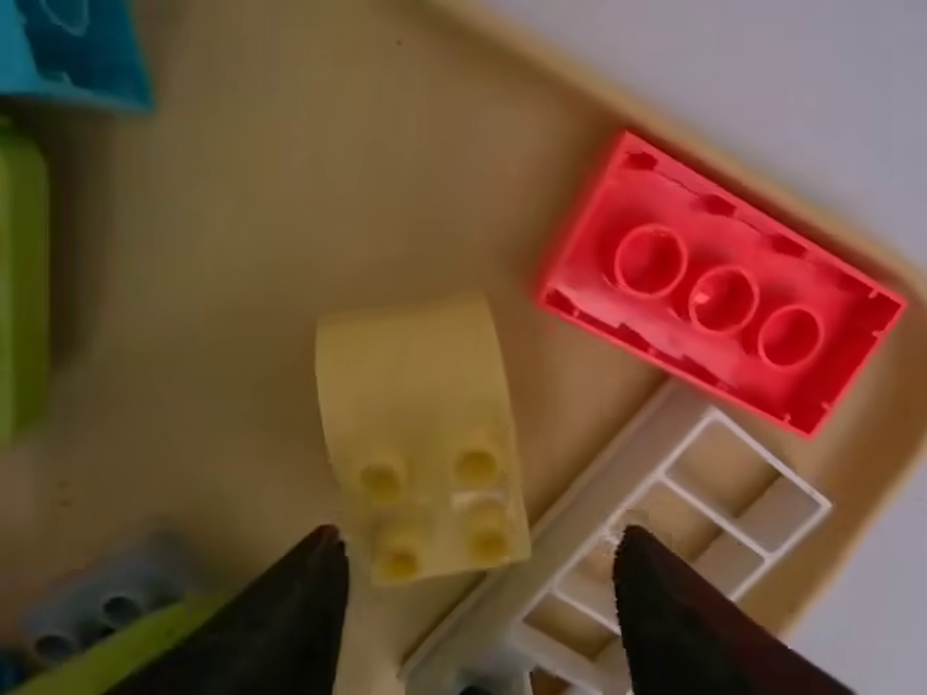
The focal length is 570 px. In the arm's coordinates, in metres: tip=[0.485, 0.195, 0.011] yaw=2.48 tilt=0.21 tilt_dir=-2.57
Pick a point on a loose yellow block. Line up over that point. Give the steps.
Loose yellow block: at (416, 435)
Going straight down, the gripper lands at: (475, 530)
Gap right in the picture ~ -0.010 m
Gap up in the picture ~ 0.019 m
Picture right, in the arm's axes = (cos(yaw), sin(yaw)) = (cos(2.48), sin(2.48)) = (-0.789, 0.614)
Picture up, in the arm's axes = (-sin(yaw), cos(yaw)) = (-0.614, -0.789)
Move = gap right * picture right + gap up * picture up = -0.010 * (-0.789, 0.614) + 0.019 * (-0.614, -0.789) = (-0.004, -0.021) m
New position = tip + move = (0.485, 0.195) + (-0.004, -0.021) = (0.481, 0.174) m
Length of the move = sqrt((-0.004)**2 + (-0.021)**2) = 0.021 m
Lined up before the move (within 0.02 m)? 0.021 >= 0.02, so no
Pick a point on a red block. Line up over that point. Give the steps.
Red block: at (719, 284)
Going straight down, the gripper lands at: (475, 530)
Gap right in the picture ~ 0.047 m
Gap up in the picture ~ 0.043 m
Picture right, in the arm's axes = (cos(yaw), sin(yaw)) = (cos(2.48), sin(2.48)) = (-0.789, 0.614)
Picture up, in the arm's axes = (-sin(yaw), cos(yaw)) = (-0.614, -0.789)
Move = gap right * picture right + gap up * picture up = 0.047 * (-0.789, 0.614) + 0.043 * (-0.614, -0.789) = (-0.063, -0.005) m
New position = tip + move = (0.485, 0.195) + (-0.063, -0.005) = (0.422, 0.190) m
Length of the move = sqrt((-0.063)**2 + (-0.005)**2) = 0.063 m
Lined up before the move (within 0.02 m)? 0.063 >= 0.02, so no
